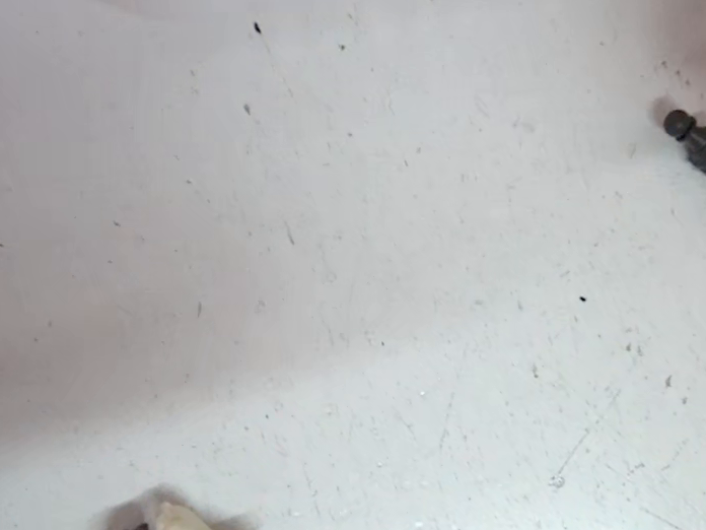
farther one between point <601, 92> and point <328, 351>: Point <601, 92>
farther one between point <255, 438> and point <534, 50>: Point <534, 50>
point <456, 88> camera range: 23.1 centimeters
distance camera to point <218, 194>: 21.0 centimeters
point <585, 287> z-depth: 23.3 centimeters
